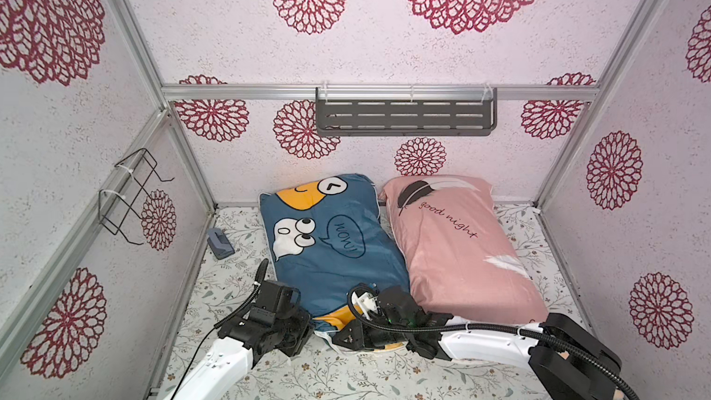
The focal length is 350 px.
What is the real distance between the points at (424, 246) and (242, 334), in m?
0.54
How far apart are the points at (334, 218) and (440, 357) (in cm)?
56.7
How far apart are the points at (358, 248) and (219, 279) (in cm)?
43.1
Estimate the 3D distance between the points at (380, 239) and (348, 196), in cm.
18.8
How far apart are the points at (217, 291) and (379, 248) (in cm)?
49.2
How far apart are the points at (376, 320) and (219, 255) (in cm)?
60.4
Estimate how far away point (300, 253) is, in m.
1.01
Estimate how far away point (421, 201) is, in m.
1.05
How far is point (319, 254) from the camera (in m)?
1.01
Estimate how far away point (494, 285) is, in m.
0.86
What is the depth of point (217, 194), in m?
1.25
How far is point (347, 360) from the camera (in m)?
0.89
